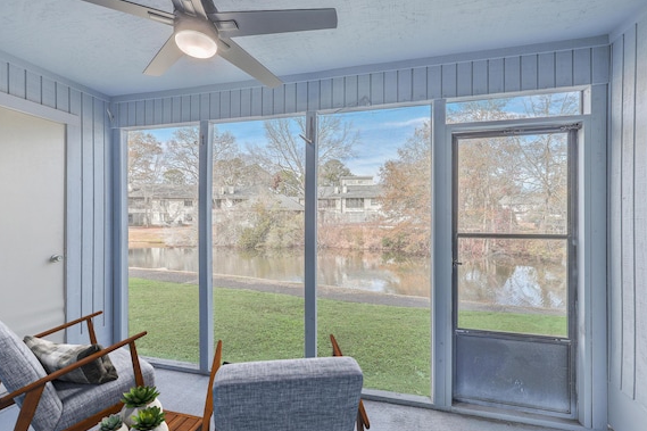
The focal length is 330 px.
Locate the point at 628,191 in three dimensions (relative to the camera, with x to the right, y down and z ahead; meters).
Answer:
(1.84, -0.14, 1.99)

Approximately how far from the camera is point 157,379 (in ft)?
9.41

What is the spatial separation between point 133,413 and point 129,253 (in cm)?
222

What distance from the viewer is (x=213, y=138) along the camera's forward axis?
3.07m

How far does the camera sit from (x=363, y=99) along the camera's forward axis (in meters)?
2.61

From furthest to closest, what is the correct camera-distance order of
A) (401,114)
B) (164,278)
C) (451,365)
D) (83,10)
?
1. (164,278)
2. (401,114)
3. (451,365)
4. (83,10)

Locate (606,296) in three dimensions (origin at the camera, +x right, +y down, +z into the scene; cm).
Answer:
(187, 53, 217)

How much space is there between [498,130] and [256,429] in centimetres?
235

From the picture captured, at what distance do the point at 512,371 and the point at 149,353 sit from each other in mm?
3314

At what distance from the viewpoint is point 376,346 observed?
12.1ft

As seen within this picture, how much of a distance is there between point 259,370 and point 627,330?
2.24 meters

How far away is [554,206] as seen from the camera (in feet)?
7.57

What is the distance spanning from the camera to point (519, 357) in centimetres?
235

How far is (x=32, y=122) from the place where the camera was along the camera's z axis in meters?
2.68

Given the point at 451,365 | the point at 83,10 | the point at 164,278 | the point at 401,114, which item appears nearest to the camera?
the point at 83,10

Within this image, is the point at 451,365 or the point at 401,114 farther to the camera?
the point at 401,114

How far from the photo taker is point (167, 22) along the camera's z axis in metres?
1.43

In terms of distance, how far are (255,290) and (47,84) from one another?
9.24 feet

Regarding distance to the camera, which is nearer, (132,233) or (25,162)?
(25,162)

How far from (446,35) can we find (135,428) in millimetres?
2767

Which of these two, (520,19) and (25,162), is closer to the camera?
(520,19)

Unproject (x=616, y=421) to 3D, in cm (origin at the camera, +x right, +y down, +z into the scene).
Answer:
(187, 131, 208)

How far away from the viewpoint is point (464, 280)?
8.04ft
